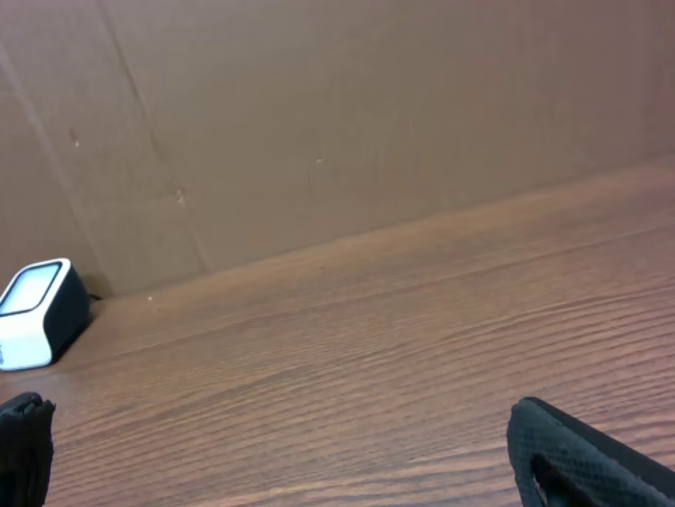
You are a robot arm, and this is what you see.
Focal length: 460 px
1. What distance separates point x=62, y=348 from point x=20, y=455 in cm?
53.0 cm.
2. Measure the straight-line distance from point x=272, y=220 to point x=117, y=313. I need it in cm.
24.5 cm.
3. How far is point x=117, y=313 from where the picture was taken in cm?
59.1 cm.
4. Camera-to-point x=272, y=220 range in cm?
61.8 cm.
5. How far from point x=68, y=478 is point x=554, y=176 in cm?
63.9 cm.
